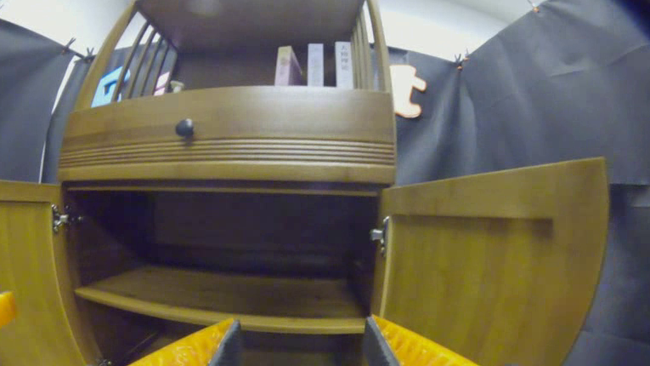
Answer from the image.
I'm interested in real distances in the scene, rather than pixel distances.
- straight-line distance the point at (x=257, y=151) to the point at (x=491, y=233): 11.4 in
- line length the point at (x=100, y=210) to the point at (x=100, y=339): 12.7 in
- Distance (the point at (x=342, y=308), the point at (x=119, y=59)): 55.1 in
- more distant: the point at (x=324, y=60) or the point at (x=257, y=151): the point at (x=324, y=60)
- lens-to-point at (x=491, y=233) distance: 6.5 in
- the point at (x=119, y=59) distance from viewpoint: 33.8 in
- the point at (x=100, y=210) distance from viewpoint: 16.5 in
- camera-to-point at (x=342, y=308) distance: 16.6 in
